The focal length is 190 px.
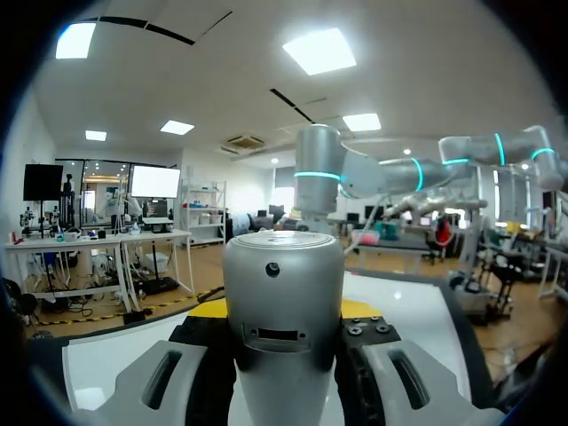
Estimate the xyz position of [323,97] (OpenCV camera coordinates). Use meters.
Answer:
(0.501, -1.745, 2.240)

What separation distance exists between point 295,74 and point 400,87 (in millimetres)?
1367

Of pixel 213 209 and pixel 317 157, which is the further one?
pixel 213 209

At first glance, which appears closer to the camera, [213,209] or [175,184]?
[175,184]

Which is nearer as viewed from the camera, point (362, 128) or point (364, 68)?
point (364, 68)

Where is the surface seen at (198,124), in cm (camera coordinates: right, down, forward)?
(-173.1, -182.8, 299.4)

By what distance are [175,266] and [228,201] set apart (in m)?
3.52

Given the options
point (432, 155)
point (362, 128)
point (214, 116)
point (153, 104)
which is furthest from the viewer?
point (432, 155)

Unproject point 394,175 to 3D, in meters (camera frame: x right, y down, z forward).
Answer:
(0.289, -0.121, 0.444)

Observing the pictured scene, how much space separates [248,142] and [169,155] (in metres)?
2.63

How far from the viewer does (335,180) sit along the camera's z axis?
0.38m

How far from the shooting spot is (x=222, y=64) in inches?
58.29

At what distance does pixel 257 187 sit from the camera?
6082 millimetres

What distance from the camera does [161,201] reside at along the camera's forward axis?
1886mm

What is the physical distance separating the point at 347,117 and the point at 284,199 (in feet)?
11.18

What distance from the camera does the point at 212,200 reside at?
501.5 centimetres

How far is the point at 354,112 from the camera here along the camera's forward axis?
2579mm

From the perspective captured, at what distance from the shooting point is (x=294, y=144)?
4.38 metres

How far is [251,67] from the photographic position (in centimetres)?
159.8

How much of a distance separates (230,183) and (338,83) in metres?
4.27

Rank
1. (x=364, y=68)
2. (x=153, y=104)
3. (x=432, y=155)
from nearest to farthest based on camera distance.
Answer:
(x=364, y=68) → (x=153, y=104) → (x=432, y=155)

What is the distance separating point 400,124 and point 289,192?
3728 mm

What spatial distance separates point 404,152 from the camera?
372.9 cm
